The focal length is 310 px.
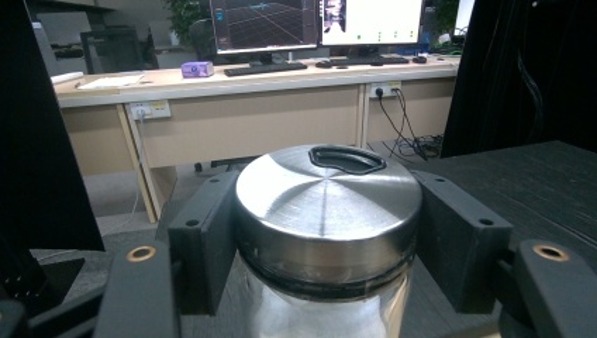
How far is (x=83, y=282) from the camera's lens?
1241 mm

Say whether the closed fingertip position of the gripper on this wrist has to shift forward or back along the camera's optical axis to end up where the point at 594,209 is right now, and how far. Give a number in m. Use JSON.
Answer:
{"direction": "forward", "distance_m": 0.146}

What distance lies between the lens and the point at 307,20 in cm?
179.4

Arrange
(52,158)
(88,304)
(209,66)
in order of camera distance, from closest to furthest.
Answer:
1. (88,304)
2. (52,158)
3. (209,66)

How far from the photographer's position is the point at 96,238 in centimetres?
121.4

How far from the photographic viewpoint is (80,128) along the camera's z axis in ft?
4.488

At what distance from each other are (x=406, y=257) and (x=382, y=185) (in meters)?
0.021

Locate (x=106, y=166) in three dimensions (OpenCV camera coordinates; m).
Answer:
(-0.926, -0.013, 1.470)

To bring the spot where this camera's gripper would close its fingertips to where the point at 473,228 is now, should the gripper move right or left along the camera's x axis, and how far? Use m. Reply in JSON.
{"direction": "right", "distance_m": 0.030}

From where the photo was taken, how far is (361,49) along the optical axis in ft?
6.181

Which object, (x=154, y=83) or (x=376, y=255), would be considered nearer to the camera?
(x=376, y=255)

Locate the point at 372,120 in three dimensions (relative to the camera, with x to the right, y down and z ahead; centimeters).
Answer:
(41.0, -27.1, 168.5)

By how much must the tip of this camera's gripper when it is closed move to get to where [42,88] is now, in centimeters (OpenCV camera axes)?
(-81.6, -26.6, 84.6)

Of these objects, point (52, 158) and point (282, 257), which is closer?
point (282, 257)

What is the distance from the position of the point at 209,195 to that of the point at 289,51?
1.906 meters

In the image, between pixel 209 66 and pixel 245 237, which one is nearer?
pixel 245 237

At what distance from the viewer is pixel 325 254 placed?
0.071 meters

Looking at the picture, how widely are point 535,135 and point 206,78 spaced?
4.892 feet

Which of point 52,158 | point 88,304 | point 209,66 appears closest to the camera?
point 88,304

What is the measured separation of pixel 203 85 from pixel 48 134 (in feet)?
2.040

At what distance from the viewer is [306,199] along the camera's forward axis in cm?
8.3

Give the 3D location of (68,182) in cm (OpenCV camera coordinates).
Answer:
(-82.6, 4.6, 109.2)

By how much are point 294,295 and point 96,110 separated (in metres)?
1.584

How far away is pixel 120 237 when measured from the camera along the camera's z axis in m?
1.510

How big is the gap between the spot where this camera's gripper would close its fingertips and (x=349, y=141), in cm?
163.2

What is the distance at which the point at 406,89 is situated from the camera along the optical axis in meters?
1.646

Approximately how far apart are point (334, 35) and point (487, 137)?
40.04 inches
